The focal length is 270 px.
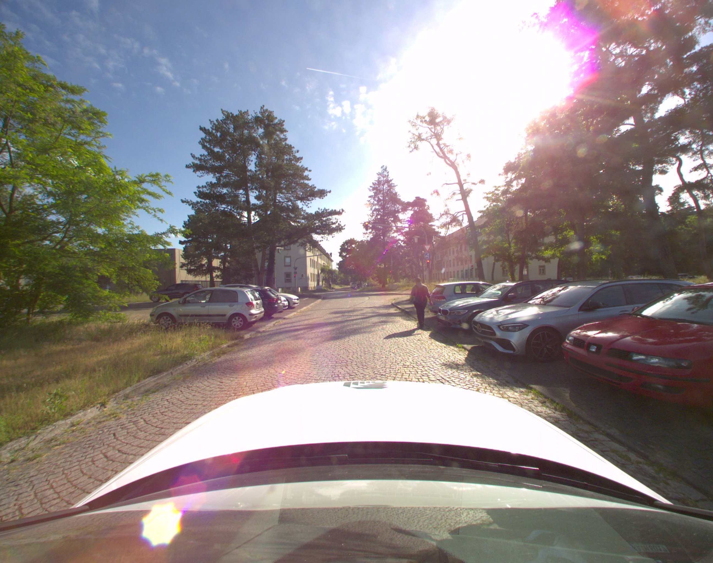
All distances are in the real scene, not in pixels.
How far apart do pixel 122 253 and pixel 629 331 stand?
13.0m

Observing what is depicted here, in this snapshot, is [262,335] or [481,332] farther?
[262,335]

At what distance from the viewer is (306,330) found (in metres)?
8.88

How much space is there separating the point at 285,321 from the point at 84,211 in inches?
283

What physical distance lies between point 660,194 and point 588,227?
301cm

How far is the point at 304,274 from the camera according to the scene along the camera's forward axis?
58330 mm

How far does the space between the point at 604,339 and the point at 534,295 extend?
328cm

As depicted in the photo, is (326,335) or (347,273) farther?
(347,273)

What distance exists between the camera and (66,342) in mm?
7055

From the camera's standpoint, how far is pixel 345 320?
10931mm

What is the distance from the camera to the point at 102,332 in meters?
7.52

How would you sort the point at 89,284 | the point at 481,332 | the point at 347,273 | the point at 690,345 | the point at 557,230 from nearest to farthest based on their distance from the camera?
the point at 690,345
the point at 481,332
the point at 89,284
the point at 557,230
the point at 347,273

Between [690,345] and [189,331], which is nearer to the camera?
[690,345]

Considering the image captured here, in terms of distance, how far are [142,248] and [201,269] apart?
1807 inches

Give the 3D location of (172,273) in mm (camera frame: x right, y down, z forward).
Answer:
(-40865, -1397, 57608)

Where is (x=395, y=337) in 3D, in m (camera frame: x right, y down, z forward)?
(0.95, 1.57, 7.39)

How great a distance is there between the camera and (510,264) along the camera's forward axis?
113 ft

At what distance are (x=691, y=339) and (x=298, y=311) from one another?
15294 mm

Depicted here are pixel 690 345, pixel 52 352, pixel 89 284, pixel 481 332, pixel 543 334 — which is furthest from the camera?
pixel 89 284

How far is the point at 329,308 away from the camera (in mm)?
16280

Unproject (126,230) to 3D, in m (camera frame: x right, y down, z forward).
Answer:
(-9.28, -1.93, 10.55)

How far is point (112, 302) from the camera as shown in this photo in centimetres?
952

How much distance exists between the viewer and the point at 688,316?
11.8 ft
